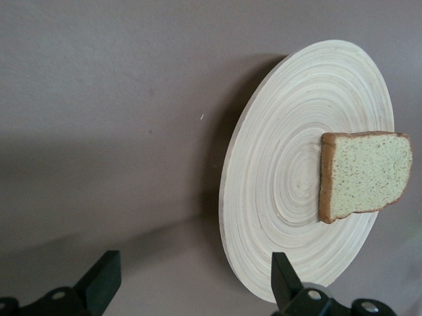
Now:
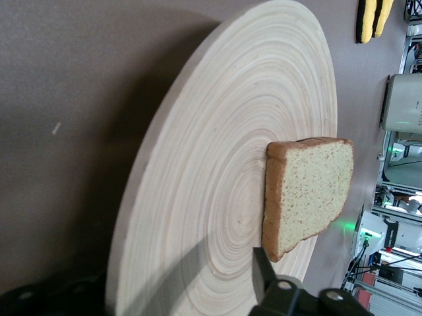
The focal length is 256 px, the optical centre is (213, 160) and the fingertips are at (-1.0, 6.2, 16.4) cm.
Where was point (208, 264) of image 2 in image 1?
[273, 206]
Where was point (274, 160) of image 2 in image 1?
[327, 145]
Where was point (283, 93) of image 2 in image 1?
[334, 97]
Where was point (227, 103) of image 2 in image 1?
[286, 103]
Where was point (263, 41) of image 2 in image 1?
[310, 66]
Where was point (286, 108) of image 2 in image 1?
[338, 108]
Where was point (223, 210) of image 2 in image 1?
[285, 174]
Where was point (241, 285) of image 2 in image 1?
[299, 234]
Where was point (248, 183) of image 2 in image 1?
[306, 160]
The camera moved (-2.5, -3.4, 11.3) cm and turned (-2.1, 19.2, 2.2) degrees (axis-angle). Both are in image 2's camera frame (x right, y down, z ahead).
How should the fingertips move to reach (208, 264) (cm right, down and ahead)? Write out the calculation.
In image 1: (273, 206)
Lens distortion: small
Corrected for the turn = (273, 206) rotated by (2.1, -19.2, -2.2) degrees = (187, 195)
Shift in y = 195 - 264 = -69 px
Pixels from centre = 195 - 160 = 35 px
Depth = (focal length * move down - pixels from centre * move ahead) / shift = (256 * (-3.4) - 35 * 11.3) / (-69) = (-870.4 - 395.5) / (-69) = -1265.9 / (-69) = 18.3 cm
Right of the camera = (x - centre x) * depth / focal length = (208 - 213) * 18.3 / 256 = -0.4 cm
Down from the camera = (y - centre y) * depth / focal length = (264 - 160) * 18.3 / 256 = 7.4 cm
Offset = (right, down, depth) - fingertips = (-0.4, 7.4, 18.3) - (-1.0, 6.2, 16.4) = (0.6, 1.2, 1.9) cm
Between the fingers? no
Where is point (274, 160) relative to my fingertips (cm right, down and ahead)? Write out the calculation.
In image 1: (327, 145)
Lens distortion: small
Corrected for the turn = (327, 145) rotated by (2.1, -19.2, -2.2) degrees = (234, 135)
Shift in x = 234 - 274 = -40 px
Pixels from centre = 234 - 213 = 21 px
Depth = (focal length * move right - pixels from centre * move ahead) / shift = (256 * (-2.5) - 21 * 11.3) / (-40) = (-640 - 237.3) / (-40) = -877.3 / (-40) = 21.9 cm
Right of the camera = (x - centre x) * depth / focal length = (274 - 213) * 21.9 / 256 = 5.2 cm
Down from the camera = (y - centre y) * depth / focal length = (160 - 160) * 21.9 / 256 = 0.0 cm
Offset = (right, down, depth) - fingertips = (5.2, 0.0, 21.9) - (-1.0, 6.2, 16.4) = (6.2, -6.2, 5.5) cm
Between the fingers? no
